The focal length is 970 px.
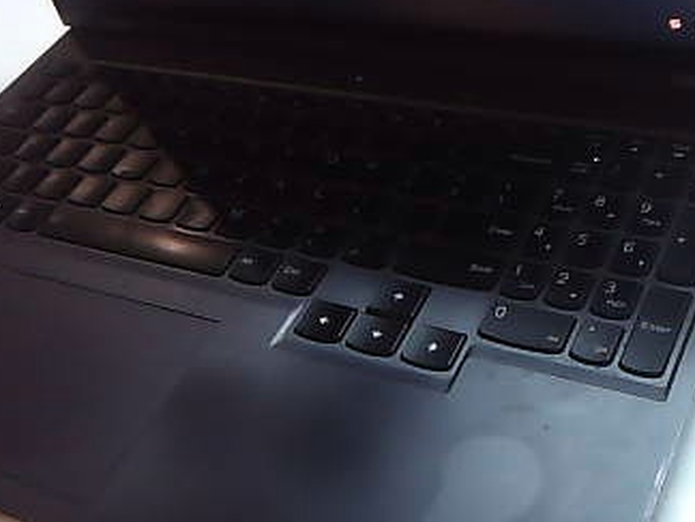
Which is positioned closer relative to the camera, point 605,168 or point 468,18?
point 605,168

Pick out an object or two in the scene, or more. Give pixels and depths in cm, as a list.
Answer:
- keypad (374, 220): 36.0 cm

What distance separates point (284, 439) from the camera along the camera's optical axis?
300mm

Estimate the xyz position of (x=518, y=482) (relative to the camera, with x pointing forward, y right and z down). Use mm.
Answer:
(266, 47, 62)

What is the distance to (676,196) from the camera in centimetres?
32.8

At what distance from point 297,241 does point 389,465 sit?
0.109 meters

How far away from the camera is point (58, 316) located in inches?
14.45

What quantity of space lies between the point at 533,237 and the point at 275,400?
0.340 feet

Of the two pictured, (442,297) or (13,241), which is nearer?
(442,297)

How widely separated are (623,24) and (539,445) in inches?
6.73

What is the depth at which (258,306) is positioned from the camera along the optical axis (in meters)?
0.343

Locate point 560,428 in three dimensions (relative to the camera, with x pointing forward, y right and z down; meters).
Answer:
(0.274, 0.061, 0.048)

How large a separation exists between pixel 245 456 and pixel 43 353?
0.098m

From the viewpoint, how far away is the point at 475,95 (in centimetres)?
39.6

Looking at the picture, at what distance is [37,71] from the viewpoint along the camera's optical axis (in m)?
0.500

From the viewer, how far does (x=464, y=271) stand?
12.98 inches

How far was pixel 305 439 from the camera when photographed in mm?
297

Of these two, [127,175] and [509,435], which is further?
[127,175]
